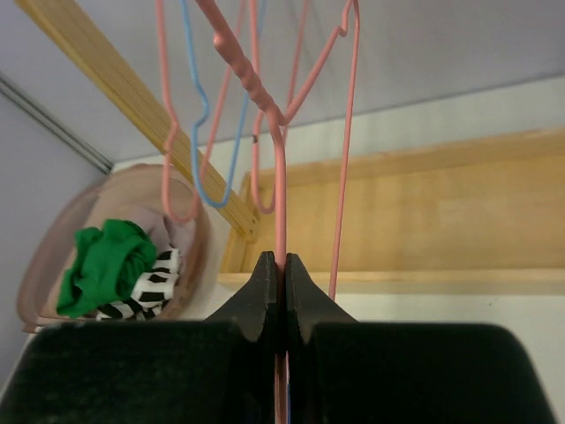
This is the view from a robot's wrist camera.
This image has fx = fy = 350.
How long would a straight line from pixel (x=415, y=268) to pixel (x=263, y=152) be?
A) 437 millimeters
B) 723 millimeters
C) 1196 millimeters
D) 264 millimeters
A)
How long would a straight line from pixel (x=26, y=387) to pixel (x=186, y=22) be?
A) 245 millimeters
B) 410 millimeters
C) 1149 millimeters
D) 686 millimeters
D)
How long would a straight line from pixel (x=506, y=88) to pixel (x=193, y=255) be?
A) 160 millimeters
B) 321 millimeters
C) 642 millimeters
C)
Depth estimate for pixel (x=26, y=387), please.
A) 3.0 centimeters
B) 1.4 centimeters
A)
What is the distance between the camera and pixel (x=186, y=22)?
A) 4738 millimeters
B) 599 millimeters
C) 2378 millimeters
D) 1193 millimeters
B)
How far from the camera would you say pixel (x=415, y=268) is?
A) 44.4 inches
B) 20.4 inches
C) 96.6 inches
B)
